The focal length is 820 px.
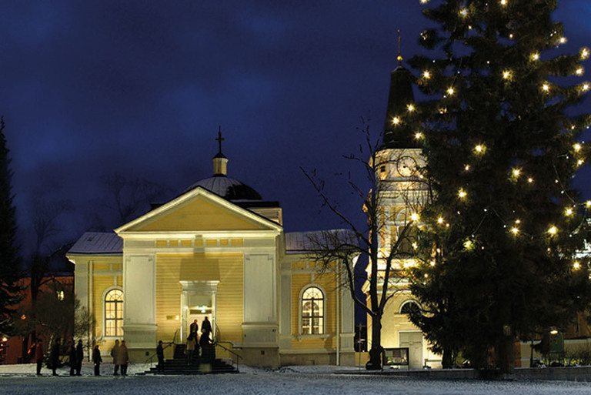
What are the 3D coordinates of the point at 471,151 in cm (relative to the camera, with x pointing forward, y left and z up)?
(2178, -468, 123)

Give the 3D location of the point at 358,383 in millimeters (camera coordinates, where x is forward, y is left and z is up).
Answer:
(20484, -1569, -4660)

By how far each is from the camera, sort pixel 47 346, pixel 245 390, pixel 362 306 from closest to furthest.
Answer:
pixel 245 390 → pixel 362 306 → pixel 47 346

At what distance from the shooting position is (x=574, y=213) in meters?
21.9

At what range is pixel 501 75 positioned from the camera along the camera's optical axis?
2217 centimetres

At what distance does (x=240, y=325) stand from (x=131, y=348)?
4.85 meters

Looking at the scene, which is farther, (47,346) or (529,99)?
(47,346)

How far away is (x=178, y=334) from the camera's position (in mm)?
35750

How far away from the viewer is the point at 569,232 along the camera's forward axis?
70.6 ft

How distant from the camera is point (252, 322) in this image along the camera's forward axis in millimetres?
35969

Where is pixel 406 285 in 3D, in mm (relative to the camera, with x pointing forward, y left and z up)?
(40719, -5531, -4364)

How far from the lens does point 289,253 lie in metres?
39.8

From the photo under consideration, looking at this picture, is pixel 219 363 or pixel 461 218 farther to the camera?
pixel 219 363

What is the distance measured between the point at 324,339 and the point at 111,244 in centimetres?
1167

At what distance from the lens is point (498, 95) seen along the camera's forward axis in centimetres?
2228

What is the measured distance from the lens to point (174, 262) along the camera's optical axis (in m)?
36.5

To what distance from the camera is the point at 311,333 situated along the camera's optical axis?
39406 millimetres

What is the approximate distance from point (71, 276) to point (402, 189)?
86.3ft

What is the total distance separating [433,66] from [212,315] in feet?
58.1

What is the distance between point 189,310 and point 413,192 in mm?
12335

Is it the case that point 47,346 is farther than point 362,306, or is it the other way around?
point 47,346

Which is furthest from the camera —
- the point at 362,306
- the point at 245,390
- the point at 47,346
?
the point at 47,346

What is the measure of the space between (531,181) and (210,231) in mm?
17773
